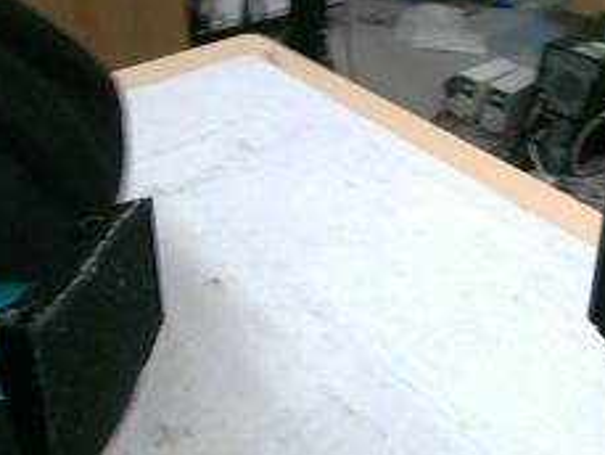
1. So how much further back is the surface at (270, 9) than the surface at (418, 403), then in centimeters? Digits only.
180.9
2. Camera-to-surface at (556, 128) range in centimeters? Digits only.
159.0
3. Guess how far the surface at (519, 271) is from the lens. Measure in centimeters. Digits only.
41.6
